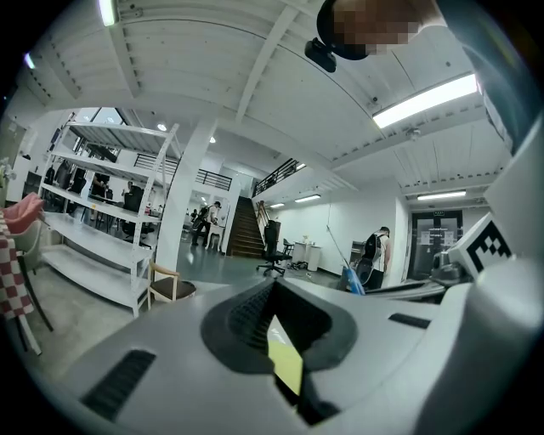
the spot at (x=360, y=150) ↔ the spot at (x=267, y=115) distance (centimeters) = 162
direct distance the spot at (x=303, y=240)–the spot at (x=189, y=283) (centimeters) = 356
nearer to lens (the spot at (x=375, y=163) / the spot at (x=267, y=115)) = spot at (x=267, y=115)
